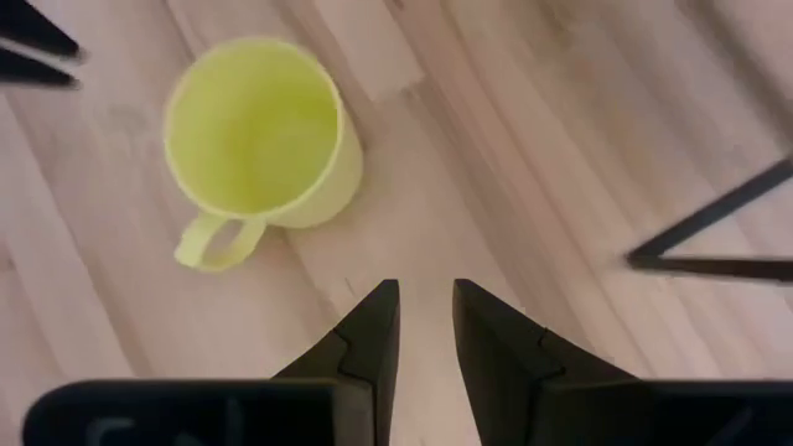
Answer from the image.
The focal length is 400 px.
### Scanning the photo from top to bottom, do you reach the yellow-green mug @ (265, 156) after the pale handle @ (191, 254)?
No

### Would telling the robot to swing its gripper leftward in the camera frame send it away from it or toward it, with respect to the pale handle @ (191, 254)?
Toward it

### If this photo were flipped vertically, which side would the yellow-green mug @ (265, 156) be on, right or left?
Left

